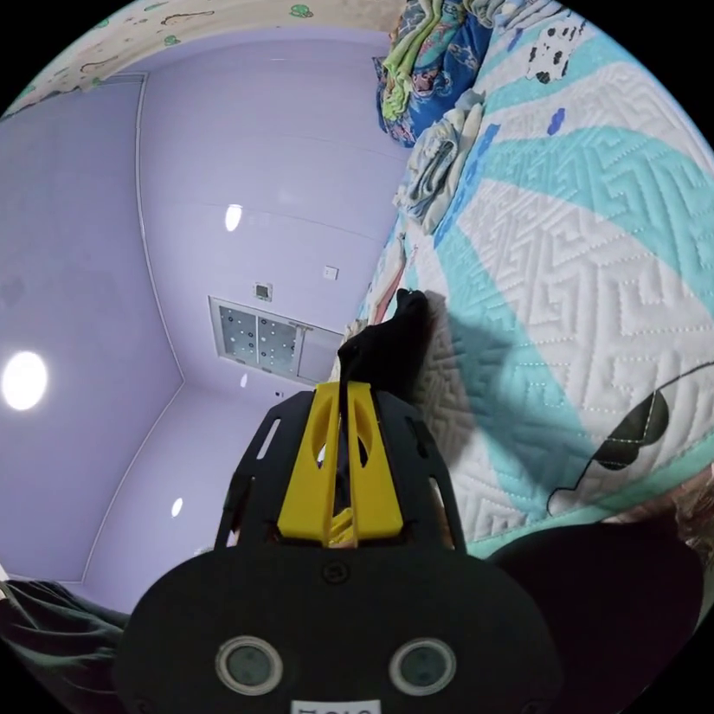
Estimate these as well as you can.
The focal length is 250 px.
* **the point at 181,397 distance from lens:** 3.13 metres
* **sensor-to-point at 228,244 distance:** 1.74 metres
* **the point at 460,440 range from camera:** 0.17 metres
